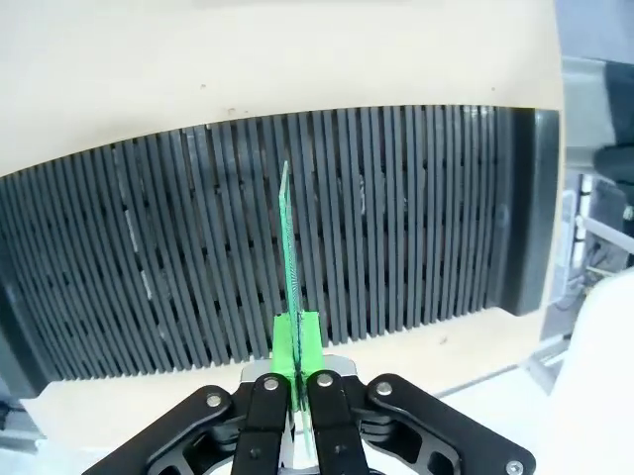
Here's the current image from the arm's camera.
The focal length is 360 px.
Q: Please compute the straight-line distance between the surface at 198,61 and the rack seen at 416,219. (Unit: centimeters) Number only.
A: 18.8
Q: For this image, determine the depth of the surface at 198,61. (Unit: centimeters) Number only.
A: 20.8
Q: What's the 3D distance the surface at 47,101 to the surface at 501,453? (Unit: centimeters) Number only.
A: 31.0
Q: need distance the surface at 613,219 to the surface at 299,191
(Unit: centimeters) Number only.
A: 183.5
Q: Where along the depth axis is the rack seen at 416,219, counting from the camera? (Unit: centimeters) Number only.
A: 25.3
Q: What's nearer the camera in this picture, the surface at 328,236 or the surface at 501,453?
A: surface at 501,453
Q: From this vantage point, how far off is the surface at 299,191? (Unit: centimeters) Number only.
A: 23.1
